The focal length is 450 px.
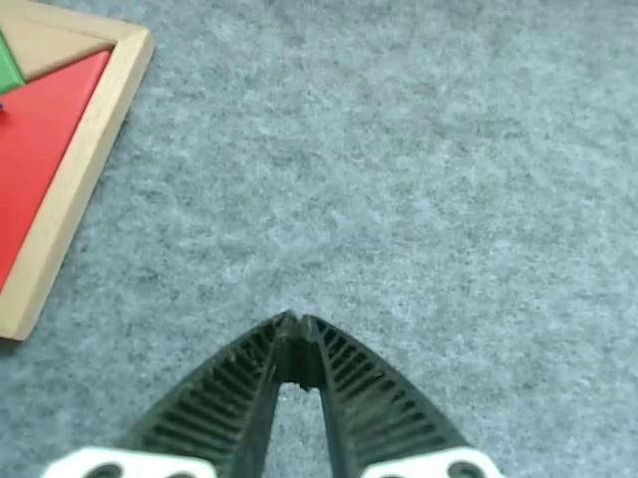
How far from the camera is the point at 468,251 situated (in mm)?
159

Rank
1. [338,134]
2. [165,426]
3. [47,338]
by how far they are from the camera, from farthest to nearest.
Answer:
1. [338,134]
2. [47,338]
3. [165,426]

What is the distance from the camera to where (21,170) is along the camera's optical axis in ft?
0.491

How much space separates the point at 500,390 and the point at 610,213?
79 mm

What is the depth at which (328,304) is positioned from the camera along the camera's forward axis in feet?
0.493

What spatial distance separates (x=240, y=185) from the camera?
0.162 m

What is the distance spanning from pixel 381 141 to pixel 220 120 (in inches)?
2.41

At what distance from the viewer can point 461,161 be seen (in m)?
0.170

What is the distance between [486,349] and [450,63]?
114 millimetres

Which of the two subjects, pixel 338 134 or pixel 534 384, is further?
pixel 338 134

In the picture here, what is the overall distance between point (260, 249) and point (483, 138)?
0.312ft

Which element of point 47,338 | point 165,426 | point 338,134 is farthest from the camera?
point 338,134

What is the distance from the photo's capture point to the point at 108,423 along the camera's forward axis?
136mm

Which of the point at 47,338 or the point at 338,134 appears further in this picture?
the point at 338,134

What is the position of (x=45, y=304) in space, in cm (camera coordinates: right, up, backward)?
(-9.3, -2.1, -14.6)

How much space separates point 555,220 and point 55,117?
18.1 cm

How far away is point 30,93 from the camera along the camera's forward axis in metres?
0.158

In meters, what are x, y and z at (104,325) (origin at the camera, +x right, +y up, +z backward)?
(-0.073, -0.028, -0.145)

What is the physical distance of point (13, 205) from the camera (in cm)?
14.6

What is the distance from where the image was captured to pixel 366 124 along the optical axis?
0.567 feet

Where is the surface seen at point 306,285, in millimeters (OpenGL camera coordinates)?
(-8, -16, -152)

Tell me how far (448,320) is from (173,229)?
9.9cm
